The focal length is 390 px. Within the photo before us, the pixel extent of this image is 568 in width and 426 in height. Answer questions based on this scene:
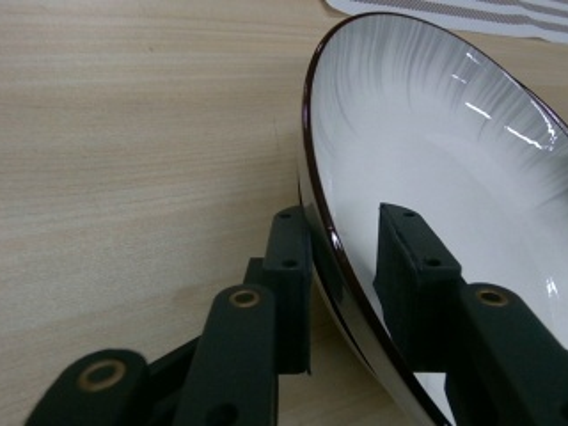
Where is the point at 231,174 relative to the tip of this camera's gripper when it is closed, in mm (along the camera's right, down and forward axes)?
(-39, -23, 46)

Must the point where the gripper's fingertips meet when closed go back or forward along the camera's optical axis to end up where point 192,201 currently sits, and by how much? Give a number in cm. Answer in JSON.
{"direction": "forward", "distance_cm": 3.5}

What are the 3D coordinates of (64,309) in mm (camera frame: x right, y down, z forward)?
(-65, 29, 119)

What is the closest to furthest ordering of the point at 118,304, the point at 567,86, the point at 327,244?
the point at 327,244 < the point at 118,304 < the point at 567,86

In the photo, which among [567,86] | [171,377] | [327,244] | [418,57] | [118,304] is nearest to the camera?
[171,377]

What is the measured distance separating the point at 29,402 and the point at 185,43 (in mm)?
147

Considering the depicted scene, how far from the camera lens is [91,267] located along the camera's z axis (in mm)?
126

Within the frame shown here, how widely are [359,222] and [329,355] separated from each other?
51 mm

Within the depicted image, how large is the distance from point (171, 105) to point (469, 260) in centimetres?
14.7

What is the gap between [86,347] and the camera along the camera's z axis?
0.117 meters

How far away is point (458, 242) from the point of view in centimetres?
17.2

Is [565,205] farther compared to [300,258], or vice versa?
[565,205]

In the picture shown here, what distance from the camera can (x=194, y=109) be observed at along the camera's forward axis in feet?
0.540

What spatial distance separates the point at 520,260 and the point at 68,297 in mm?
193

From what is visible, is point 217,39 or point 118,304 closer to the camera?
point 118,304

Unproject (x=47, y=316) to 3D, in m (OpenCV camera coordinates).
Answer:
(-0.068, 0.030, 0.117)

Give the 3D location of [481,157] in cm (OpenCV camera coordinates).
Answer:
(10.6, -3.0, 19.9)

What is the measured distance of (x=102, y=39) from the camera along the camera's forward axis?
0.162 metres

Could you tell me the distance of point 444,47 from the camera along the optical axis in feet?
0.613

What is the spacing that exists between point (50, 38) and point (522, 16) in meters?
0.379

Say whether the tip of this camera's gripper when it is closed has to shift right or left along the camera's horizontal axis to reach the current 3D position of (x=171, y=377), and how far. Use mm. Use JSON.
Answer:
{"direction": "left", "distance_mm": 37}

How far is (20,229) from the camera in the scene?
12.4cm

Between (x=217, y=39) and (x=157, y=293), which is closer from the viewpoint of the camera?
(x=157, y=293)

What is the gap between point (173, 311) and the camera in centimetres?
13.0

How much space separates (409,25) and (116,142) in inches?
5.52

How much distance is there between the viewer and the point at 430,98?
0.631ft

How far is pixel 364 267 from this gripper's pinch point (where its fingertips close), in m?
0.023
